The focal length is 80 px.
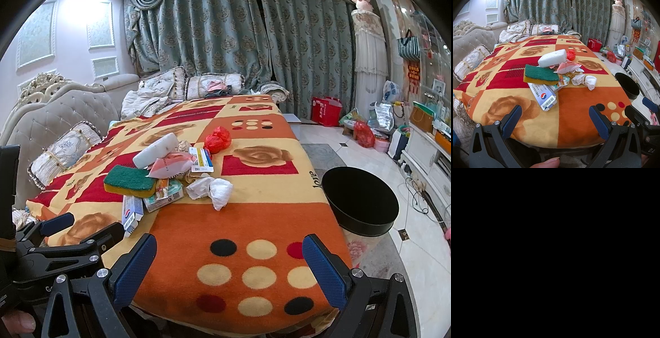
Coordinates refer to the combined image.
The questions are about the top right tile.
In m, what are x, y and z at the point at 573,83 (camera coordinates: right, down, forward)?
(0.062, -0.005, 0.277)

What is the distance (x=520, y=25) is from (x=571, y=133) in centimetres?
225.9

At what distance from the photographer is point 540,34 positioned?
1481mm

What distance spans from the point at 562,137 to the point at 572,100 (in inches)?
4.53

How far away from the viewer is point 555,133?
164 mm

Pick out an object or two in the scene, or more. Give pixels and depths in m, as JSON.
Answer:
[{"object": "sponge", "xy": [541, 75], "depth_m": 0.211}, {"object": "flat white box", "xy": [544, 96], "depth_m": 0.211}]

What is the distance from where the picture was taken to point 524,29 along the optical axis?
4.837ft

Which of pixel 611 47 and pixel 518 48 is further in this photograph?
pixel 611 47

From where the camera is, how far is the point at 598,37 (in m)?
1.891

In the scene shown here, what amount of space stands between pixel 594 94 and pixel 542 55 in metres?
0.376

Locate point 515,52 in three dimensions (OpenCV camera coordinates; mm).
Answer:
(-317, -249, 535)

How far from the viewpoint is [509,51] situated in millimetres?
620

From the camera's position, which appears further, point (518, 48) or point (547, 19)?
point (547, 19)

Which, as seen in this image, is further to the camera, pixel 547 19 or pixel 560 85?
pixel 547 19

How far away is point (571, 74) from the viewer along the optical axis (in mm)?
287

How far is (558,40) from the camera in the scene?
2.490 ft

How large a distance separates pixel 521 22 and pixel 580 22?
1551 millimetres

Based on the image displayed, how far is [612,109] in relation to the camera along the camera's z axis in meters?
0.202
